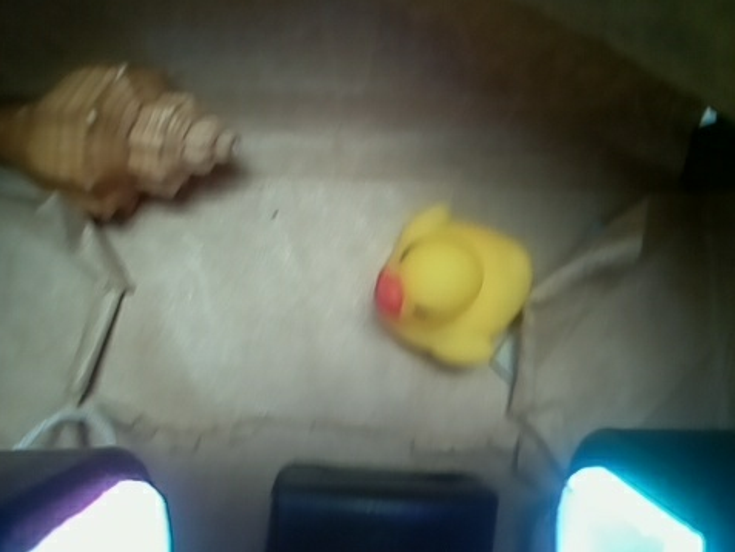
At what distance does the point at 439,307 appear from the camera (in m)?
0.110

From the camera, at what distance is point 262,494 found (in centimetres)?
12.2

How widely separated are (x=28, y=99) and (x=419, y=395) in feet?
0.414

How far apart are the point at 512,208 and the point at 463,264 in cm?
3.9

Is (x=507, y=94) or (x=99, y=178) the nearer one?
(x=99, y=178)

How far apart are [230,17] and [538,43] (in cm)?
7.5

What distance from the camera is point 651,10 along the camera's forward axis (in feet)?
0.275

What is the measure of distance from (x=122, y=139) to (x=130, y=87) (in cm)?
1.2

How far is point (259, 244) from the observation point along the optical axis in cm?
13.3

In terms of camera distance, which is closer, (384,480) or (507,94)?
(384,480)

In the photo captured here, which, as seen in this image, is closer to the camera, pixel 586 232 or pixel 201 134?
pixel 201 134

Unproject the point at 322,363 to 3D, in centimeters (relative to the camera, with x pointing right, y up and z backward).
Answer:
(-1.1, -2.2, -13.0)

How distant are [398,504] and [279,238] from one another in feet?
0.236

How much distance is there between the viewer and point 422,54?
129mm

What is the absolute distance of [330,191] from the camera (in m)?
0.138

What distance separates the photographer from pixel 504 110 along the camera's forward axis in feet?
0.450

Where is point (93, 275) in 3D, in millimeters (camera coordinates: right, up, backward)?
(-70, 0, -125)

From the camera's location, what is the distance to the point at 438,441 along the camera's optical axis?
5.11 inches

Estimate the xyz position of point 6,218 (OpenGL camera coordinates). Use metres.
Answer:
(-0.094, 0.016, -0.125)

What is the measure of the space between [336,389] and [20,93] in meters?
0.111

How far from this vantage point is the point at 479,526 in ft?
0.341
